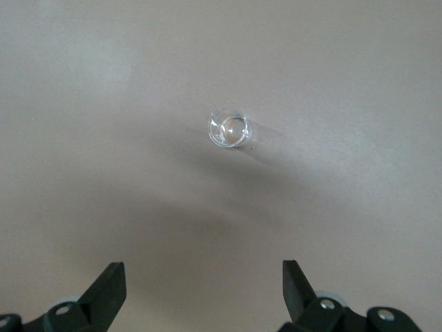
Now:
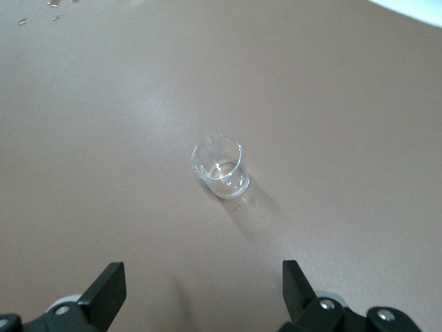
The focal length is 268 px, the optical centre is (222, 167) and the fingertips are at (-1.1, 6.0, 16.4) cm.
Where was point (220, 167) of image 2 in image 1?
[224, 124]
